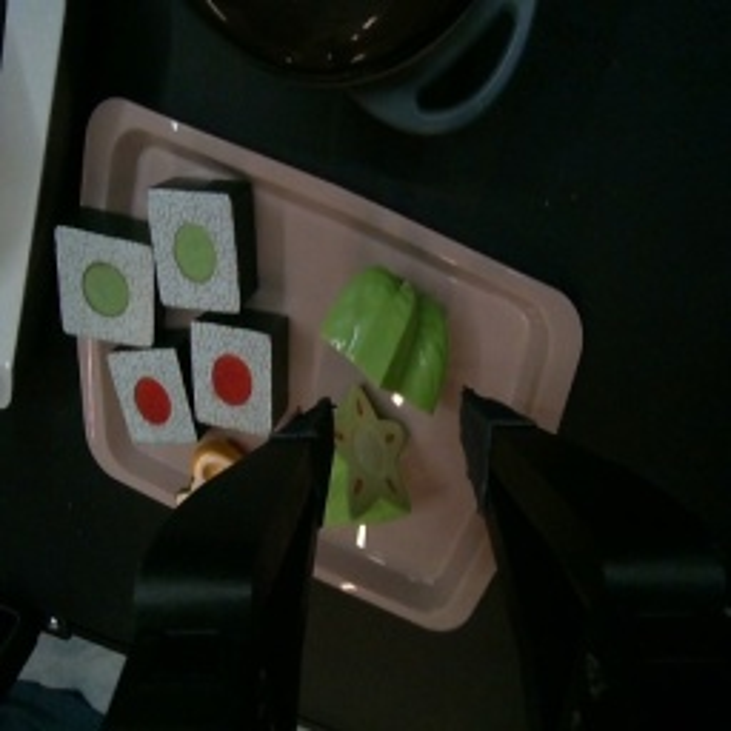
Question: How far are the surface at (595, 158) and the surface at (118, 501) from each other?
Answer: 297 mm

Question: How far are the pink tray located at (529, 344) and the star-shaped slice located at (375, 464) from each other?
Answer: 78 mm

Question: How far are the surface at (401, 175) and the surface at (172, 706) from each other?
Answer: 163 mm

